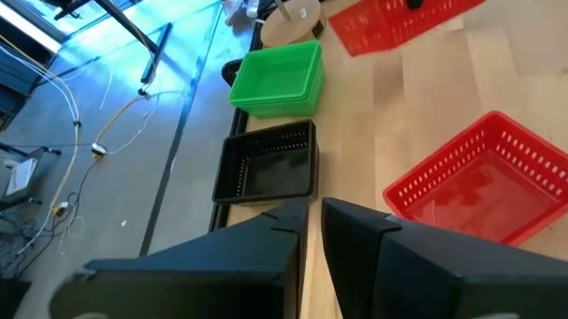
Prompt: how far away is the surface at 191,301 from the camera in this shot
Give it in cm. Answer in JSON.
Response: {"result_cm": 3.5}

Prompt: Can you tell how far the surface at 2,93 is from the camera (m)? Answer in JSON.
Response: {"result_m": 3.902}

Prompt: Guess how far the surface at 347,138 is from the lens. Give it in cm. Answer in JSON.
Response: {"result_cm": 47.8}

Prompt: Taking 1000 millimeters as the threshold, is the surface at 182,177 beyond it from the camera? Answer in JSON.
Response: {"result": true}

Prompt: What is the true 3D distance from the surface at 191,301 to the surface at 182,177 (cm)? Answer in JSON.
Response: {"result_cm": 199.3}

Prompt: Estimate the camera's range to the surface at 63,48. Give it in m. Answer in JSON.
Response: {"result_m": 4.493}

